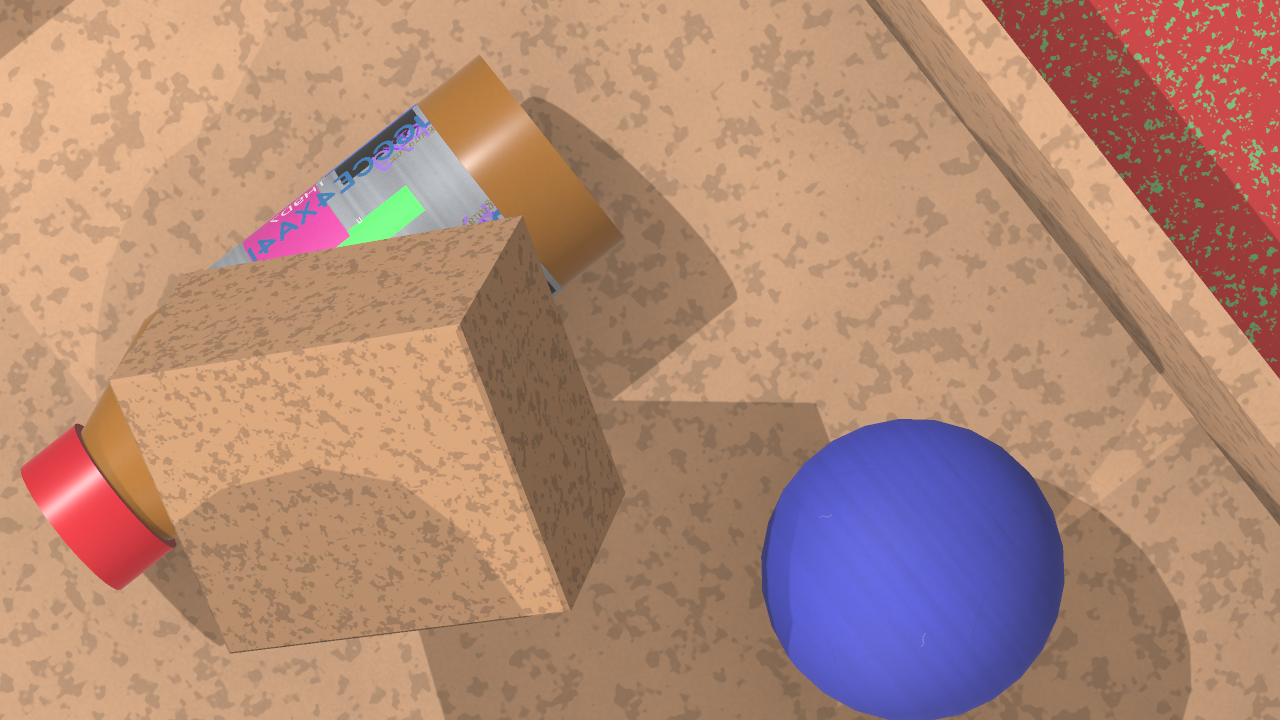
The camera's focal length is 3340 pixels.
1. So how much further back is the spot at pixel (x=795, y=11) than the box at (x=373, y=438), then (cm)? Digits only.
9.3
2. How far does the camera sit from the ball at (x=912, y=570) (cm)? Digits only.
59.9
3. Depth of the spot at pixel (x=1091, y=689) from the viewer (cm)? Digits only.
65.6
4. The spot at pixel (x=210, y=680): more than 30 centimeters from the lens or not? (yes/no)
Yes.
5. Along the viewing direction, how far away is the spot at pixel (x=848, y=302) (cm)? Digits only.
65.4
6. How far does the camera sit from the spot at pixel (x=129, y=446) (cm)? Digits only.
61.7
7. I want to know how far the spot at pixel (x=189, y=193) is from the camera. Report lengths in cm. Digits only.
65.4
